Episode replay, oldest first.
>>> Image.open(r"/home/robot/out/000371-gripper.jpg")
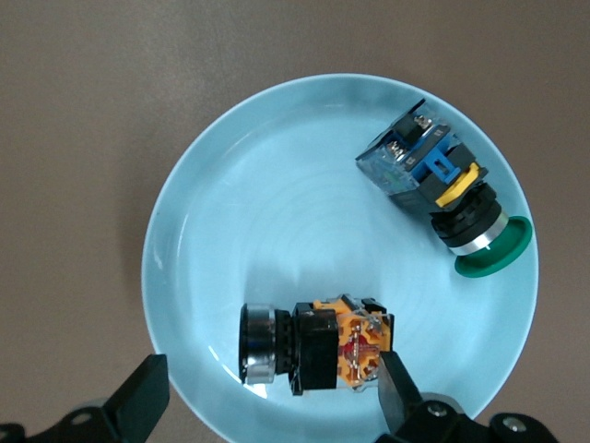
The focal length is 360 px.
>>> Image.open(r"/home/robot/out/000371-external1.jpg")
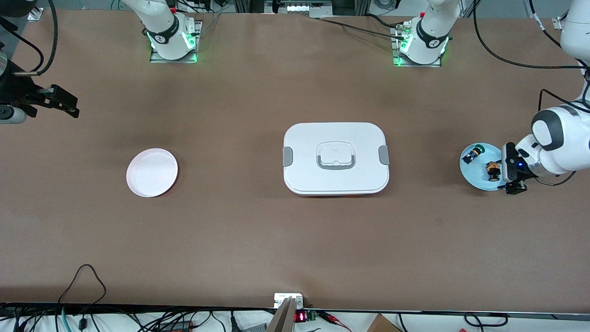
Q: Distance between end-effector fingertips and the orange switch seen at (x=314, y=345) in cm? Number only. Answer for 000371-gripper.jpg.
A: 2.6
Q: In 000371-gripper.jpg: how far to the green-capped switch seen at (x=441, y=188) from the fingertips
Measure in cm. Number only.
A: 10.6
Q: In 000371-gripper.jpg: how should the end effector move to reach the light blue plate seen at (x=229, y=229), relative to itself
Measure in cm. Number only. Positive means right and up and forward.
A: -2.3, +5.9, +1.6
